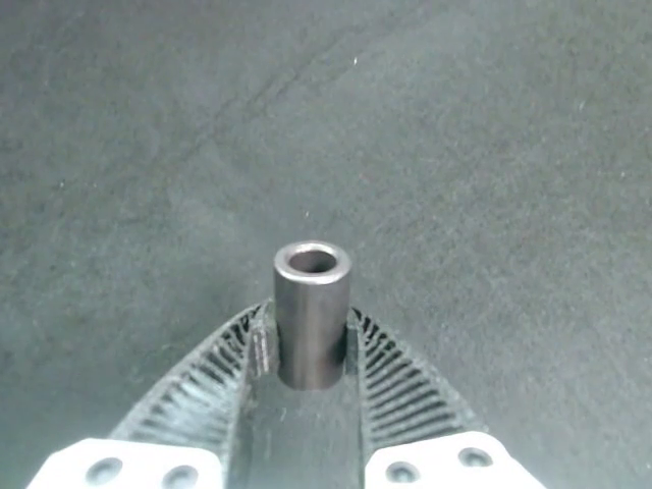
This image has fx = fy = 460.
Please compute the straight-line distance between the surface at (379, 265) and the surface at (504, 184). Give it in inches. Answer in a sentence.
Answer:
The direct distance between the surface at (379, 265) and the surface at (504, 184) works out to 2.4 in.
From the camera's point of view, is the surface at (379, 265) more than 2.9 in away?
Answer:
yes
For the surface at (537, 128) and the surface at (213, 474), which is farther from the camera? Answer in a sentence.
Answer:
Of the surface at (537, 128) and the surface at (213, 474), the camera is farther from the surface at (537, 128).
please estimate depth for the surface at (504, 184)
Give it in inches. Answer in a sentence.
Answer:
The depth of the surface at (504, 184) is 7.2 in.
How far off is the surface at (529, 380) from whoever took this picture? Give it in inches. Answer in a sentence.
Answer:
The surface at (529, 380) appears at a camera distance of 6.3 in.
Tell me how far it is between the surface at (213, 474) and the surface at (529, 380). Give it in inches. Answer in a sentence.
Answer:
A string stretched from the surface at (213, 474) to the surface at (529, 380) would measure 4.9 in.
In this picture, how far from the camera is the surface at (221, 168)? Give it in inches. Answer in a sentence.
Answer:
The estimated depth of the surface at (221, 168) from the camera is 7.3 in.
